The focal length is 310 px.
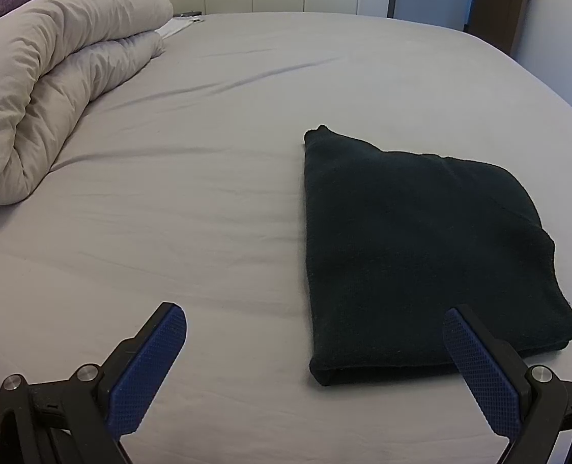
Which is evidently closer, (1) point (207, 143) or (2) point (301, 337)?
(2) point (301, 337)

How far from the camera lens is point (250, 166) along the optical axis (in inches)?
15.86

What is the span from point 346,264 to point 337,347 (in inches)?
2.92

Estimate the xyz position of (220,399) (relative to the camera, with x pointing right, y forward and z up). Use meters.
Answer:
(-0.051, 0.209, -0.124)

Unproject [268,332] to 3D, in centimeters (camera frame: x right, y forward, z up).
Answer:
(-1.5, 24.7, -8.1)

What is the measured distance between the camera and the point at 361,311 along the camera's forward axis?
22.3cm

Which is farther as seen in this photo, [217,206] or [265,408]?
[217,206]

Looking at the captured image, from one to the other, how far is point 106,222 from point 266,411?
28.1cm

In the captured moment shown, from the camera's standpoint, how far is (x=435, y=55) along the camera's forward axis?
792mm

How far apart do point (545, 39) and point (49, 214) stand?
8.933 feet

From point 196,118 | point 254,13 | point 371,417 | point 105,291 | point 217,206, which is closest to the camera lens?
point 371,417

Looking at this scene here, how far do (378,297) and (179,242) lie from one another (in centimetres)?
20.6

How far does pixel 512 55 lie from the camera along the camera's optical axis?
5.678 feet

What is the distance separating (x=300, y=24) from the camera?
1030 mm

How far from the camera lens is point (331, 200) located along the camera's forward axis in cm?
30.1

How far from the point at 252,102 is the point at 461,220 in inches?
15.90

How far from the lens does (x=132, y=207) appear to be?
355mm

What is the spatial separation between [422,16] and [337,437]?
11.770 feet

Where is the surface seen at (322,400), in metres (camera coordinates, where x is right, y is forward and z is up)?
(0.024, 0.207, -0.124)

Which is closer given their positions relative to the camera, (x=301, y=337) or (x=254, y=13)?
(x=301, y=337)

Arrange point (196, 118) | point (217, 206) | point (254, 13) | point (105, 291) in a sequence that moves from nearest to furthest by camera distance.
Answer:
point (105, 291), point (217, 206), point (196, 118), point (254, 13)

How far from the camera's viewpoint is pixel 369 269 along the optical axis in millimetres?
248

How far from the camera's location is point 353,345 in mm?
205
